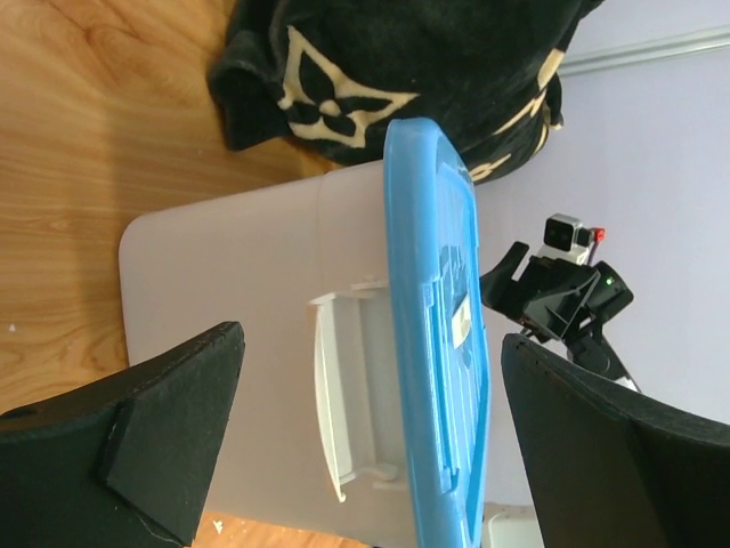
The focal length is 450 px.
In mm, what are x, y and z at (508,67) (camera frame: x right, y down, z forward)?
(127, -196, 414)

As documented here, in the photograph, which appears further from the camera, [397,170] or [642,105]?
[642,105]

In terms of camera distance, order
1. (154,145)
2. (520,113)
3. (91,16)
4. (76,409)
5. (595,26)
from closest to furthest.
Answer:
(76,409)
(91,16)
(154,145)
(520,113)
(595,26)

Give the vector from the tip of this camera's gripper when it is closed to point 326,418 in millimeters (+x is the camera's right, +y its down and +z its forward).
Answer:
(-17, 38, 30)

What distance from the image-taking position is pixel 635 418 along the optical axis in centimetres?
7.5

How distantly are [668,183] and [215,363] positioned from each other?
0.944m

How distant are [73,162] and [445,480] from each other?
0.242 metres

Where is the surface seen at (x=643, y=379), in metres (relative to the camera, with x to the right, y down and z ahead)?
(0.539, 0.201, 0.874)

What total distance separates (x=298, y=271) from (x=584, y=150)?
2.698 feet

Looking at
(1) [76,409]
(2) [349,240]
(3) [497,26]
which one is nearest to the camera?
(1) [76,409]

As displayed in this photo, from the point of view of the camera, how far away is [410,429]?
0.187m

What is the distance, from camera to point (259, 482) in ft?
0.777

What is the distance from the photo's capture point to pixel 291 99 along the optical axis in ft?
1.372

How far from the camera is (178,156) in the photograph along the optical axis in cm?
31.0

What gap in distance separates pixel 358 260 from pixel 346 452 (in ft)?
0.280

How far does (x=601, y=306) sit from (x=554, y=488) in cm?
55.3

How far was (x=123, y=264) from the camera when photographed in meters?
0.253

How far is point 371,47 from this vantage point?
387 mm

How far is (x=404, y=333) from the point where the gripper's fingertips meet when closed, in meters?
0.038

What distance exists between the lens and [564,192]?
0.879 m

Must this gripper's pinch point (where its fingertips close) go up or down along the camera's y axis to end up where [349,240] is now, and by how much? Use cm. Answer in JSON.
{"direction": "up", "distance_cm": 3.6}

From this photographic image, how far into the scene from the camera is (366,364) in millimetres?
201

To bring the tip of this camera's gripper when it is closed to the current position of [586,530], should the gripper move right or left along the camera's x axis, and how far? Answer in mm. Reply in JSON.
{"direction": "right", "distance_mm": 43}

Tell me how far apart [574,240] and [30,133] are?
57.0 centimetres

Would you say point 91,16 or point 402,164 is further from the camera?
point 91,16

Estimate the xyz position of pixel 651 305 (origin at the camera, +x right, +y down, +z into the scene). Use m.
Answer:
(0.542, 0.053, 0.855)

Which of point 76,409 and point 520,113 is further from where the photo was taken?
point 520,113
